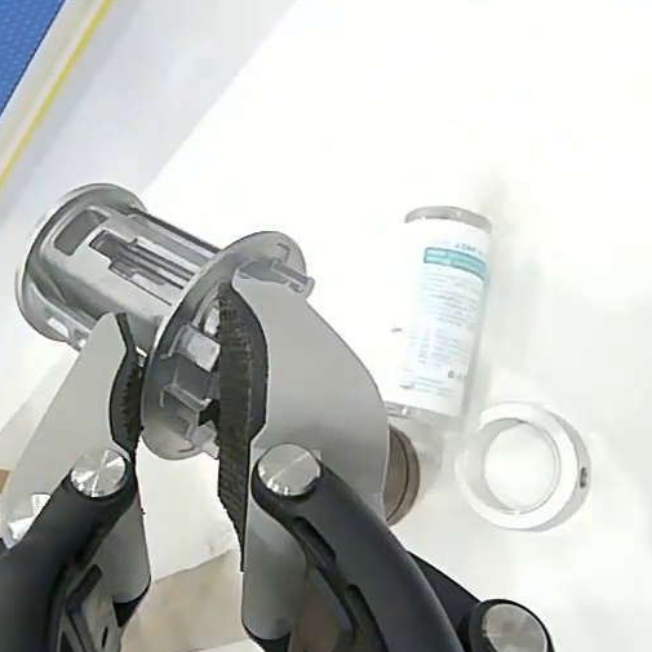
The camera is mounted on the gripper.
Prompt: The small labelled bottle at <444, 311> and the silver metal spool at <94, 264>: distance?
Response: 0.159m

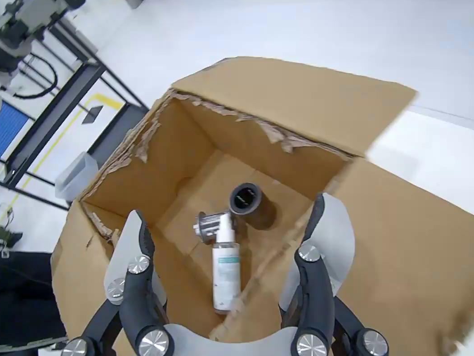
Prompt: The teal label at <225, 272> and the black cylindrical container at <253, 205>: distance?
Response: 0.101m

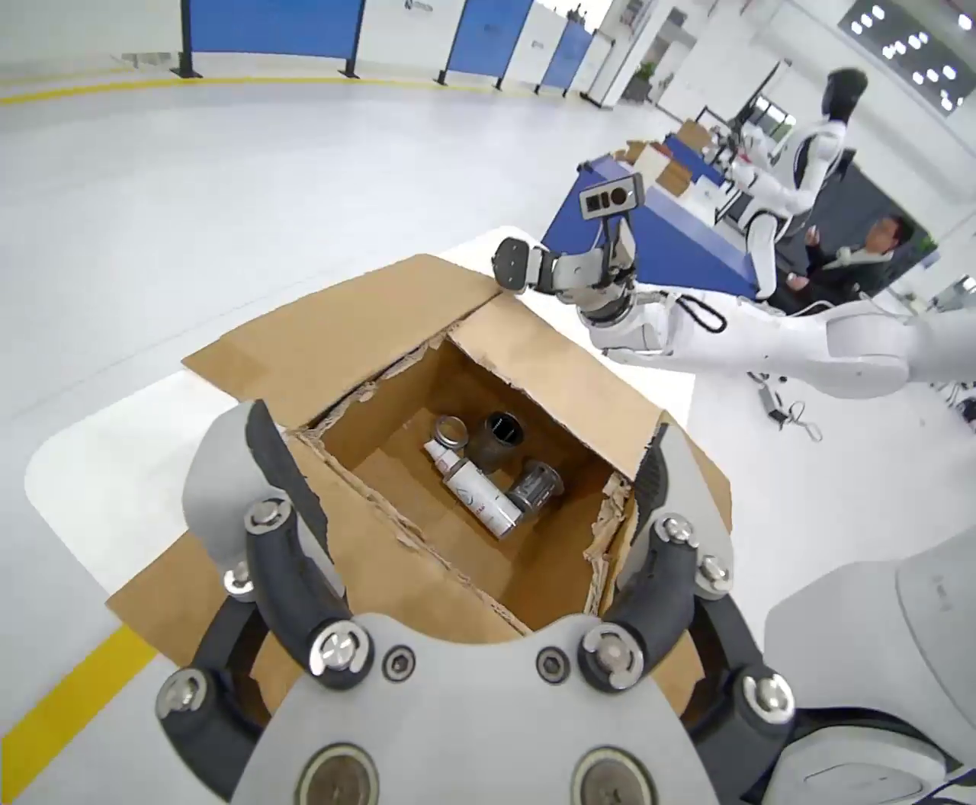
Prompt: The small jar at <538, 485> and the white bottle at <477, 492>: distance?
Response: 0.078m

